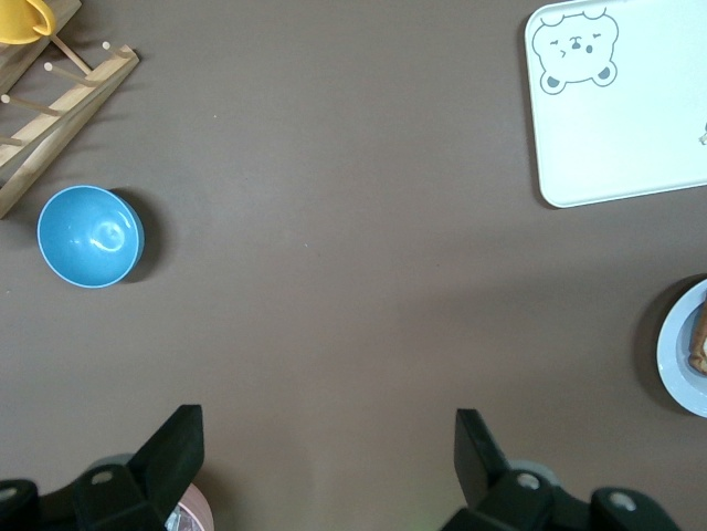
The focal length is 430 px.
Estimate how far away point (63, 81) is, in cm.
58.9
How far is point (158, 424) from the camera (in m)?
0.653
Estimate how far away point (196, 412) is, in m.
0.147
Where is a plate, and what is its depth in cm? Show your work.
Location: (683, 382)
Endpoints: (682, 297), (682, 405)
Size in pixels = 405 - 297 = 108 px
Actual size ≈ 15.8 cm
Distance = focal length × actual size / size in pixels = 430 × 15.8 / 108 = 62.9 cm
